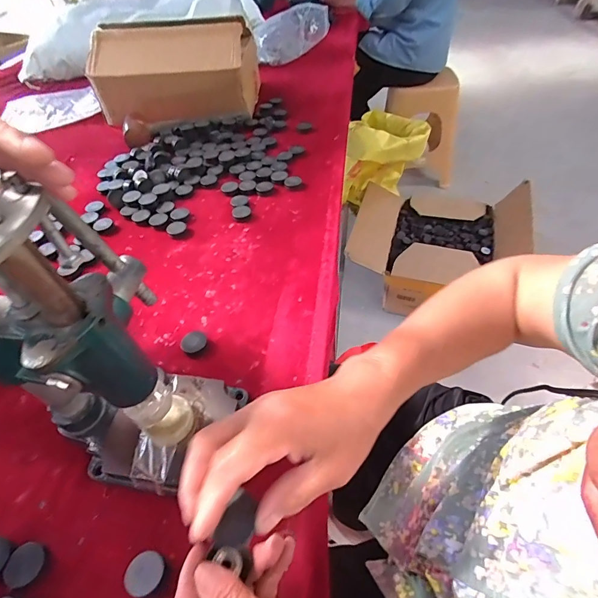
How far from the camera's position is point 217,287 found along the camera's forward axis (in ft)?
1.789

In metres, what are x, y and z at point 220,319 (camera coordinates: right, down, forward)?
(-0.109, 0.028, 0.508)

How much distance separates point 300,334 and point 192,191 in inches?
15.32

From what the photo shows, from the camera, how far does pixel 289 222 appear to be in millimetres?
637

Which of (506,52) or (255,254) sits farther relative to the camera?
(506,52)

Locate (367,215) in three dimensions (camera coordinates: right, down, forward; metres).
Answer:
(0.288, -0.351, 1.553)

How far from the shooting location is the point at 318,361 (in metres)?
0.452

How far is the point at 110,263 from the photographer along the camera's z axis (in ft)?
1.012

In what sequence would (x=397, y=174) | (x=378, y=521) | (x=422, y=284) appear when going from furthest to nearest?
1. (x=397, y=174)
2. (x=422, y=284)
3. (x=378, y=521)

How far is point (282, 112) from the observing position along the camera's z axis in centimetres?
90.4

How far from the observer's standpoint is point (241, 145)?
798 millimetres

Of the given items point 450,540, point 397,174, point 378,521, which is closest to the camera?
point 450,540

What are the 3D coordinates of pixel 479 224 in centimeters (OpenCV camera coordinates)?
(63.5, -26.1, 130.9)

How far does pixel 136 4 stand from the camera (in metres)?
1.277

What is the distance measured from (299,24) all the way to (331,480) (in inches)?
51.93

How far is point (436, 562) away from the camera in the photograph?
0.332 meters

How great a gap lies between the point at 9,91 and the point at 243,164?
2.809 ft

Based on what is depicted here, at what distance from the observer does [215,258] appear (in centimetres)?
58.7

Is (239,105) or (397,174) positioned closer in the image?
(239,105)

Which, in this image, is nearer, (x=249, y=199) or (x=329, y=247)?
(x=329, y=247)

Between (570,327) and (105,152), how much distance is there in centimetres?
90.3

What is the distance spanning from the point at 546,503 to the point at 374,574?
258 mm

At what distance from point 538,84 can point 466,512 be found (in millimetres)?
2516
